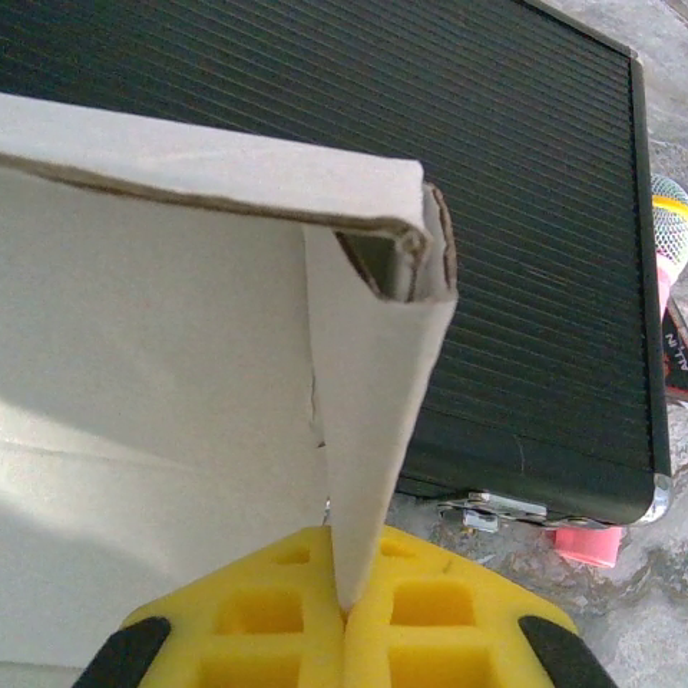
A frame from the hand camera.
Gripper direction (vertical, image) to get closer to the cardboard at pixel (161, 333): up.
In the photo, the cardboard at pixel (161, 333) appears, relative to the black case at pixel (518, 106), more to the left.
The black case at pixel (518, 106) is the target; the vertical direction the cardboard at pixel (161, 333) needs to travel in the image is up.
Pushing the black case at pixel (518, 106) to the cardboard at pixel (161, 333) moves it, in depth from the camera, closer
